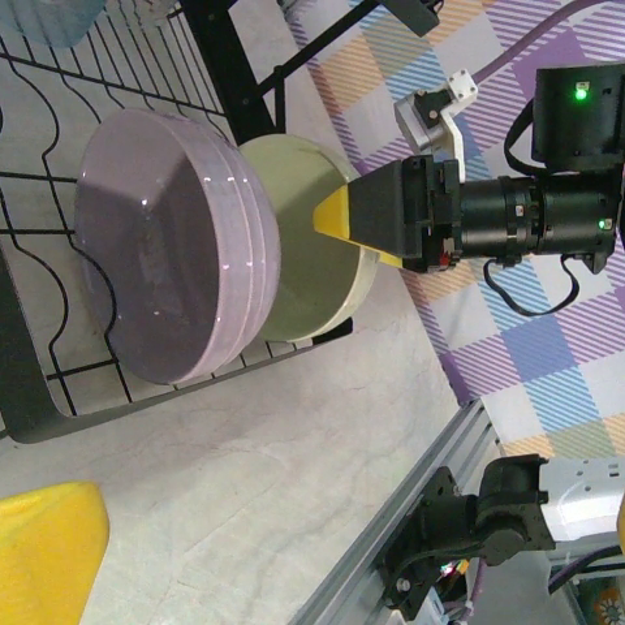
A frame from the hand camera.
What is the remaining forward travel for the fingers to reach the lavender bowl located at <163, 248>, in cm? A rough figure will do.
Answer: ~25 cm
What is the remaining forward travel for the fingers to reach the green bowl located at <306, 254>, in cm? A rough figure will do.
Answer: ~30 cm
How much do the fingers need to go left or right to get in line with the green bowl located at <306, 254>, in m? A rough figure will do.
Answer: 0.04 m to the left
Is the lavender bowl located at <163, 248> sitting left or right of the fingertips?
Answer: Left
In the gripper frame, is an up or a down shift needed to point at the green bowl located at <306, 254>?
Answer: Down
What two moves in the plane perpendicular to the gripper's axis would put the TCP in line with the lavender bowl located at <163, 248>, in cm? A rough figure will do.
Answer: 13 cm to the left and 4 cm down
